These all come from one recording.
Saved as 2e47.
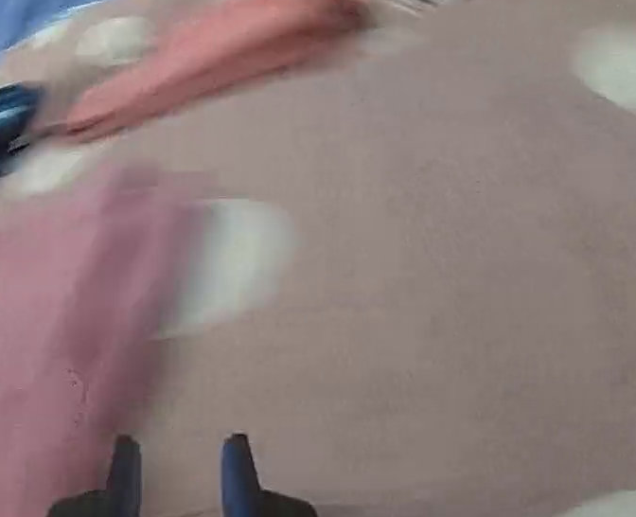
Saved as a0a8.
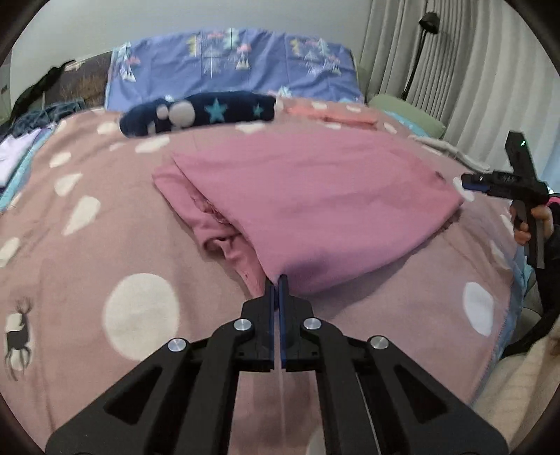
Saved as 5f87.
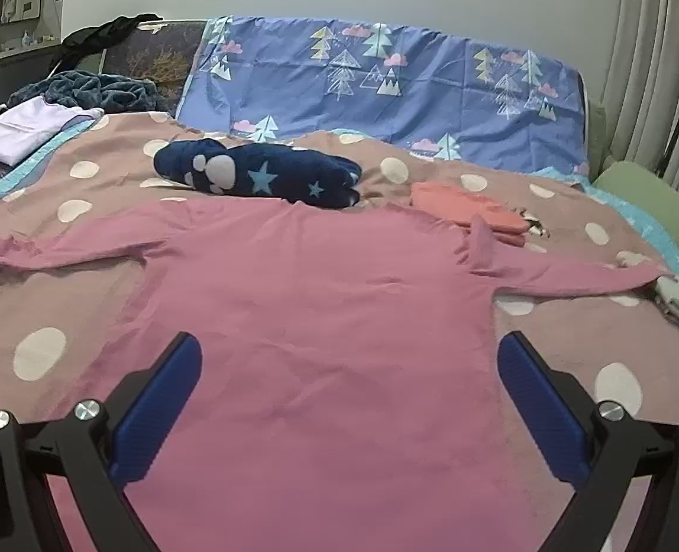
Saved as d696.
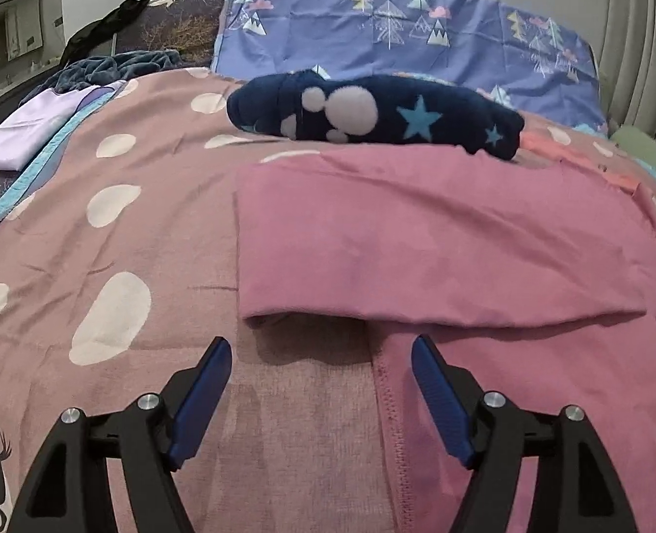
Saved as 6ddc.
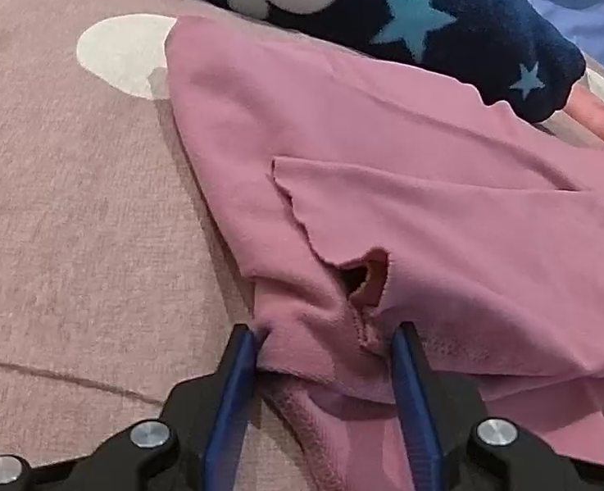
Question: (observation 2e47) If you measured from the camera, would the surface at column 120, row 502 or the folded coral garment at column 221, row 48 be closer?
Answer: surface at column 120, row 502

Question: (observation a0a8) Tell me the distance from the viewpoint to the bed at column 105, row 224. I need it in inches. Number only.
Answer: 7.1

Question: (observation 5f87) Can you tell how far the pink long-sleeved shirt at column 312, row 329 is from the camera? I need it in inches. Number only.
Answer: 13.9

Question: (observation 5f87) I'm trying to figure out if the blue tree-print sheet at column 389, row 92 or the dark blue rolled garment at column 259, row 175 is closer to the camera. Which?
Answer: dark blue rolled garment

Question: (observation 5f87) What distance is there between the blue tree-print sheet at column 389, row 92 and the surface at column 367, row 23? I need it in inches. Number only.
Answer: 11.1

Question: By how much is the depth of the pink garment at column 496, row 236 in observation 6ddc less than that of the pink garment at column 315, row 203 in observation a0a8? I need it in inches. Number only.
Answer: 2.0

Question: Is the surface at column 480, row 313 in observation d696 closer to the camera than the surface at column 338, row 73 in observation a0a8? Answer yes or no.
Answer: Yes.

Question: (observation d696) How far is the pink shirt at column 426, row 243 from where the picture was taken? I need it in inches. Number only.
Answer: 7.0

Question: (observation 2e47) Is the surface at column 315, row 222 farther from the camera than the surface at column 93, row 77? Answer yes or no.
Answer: No.

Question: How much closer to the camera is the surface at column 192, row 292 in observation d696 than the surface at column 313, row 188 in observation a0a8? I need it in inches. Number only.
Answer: 3.1

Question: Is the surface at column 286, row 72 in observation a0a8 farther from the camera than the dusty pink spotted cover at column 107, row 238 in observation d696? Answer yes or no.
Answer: Yes.

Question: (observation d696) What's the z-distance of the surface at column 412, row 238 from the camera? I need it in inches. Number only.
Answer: 7.1

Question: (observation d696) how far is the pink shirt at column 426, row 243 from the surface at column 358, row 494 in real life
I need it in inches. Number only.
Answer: 5.6

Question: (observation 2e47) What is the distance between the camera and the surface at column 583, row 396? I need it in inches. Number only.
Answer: 5.1

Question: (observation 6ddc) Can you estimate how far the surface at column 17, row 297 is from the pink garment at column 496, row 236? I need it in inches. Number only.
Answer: 5.9

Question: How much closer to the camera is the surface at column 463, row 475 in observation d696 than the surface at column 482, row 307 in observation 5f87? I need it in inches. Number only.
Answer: 11.4

